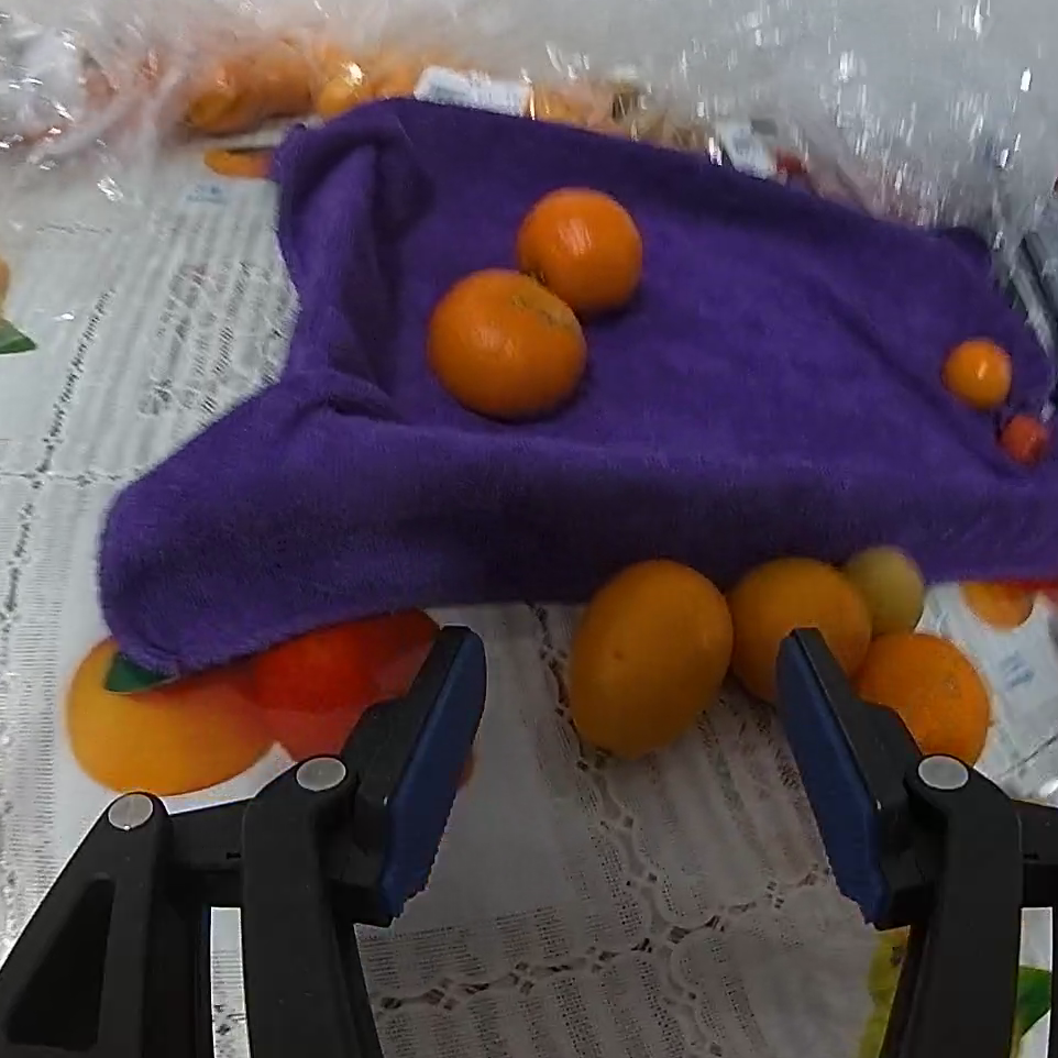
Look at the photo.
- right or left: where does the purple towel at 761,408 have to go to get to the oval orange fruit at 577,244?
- left
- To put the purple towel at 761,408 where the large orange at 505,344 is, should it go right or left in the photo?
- left
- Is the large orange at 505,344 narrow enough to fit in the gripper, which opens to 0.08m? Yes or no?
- yes
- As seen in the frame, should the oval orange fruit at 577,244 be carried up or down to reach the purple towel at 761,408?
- down
